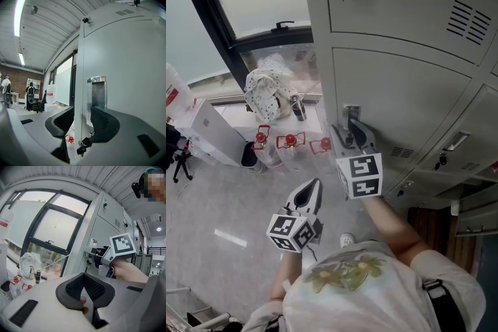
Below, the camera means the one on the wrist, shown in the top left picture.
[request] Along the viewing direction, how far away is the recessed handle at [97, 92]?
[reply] approximately 10.1 cm
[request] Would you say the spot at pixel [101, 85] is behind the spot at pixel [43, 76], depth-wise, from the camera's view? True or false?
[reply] false
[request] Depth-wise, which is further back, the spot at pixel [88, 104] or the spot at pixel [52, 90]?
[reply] the spot at pixel [52, 90]
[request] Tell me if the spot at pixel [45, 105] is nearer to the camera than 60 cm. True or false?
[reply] false
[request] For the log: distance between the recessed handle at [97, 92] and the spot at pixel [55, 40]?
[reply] approximately 220.2 cm
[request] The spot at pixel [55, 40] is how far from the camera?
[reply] approximately 127.0 cm
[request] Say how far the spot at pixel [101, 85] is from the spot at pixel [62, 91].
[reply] approximately 188.2 cm
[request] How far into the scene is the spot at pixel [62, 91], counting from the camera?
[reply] approximately 176.8 cm
